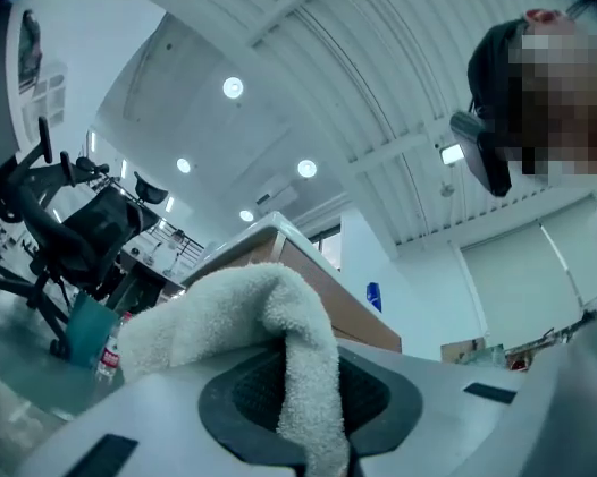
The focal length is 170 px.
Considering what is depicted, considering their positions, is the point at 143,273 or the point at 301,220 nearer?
the point at 143,273

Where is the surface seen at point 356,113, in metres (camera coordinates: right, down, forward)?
(0.704, -1.562, 1.841)

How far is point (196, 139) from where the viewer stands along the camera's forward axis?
5.39 meters

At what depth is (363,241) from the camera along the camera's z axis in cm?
416.3

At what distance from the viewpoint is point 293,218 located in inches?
276.57

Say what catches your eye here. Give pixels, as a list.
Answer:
- cloth (280, 331)

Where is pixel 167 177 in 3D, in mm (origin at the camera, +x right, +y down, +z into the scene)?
(-5419, -2642, 6060)

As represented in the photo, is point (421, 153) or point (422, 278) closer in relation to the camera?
point (421, 153)

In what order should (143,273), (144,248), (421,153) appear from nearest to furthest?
1. (143,273)
2. (421,153)
3. (144,248)

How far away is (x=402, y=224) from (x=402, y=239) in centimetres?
42.4

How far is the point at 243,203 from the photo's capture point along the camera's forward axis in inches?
285.38

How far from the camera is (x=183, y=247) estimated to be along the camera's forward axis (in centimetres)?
601.6

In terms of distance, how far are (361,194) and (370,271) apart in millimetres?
1881

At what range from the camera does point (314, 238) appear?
626.7 centimetres

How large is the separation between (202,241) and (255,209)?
8.747 feet

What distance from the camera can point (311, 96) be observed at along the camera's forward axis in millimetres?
1764

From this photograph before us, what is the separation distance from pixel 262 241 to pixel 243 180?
7.03m

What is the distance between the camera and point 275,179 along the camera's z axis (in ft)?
19.25
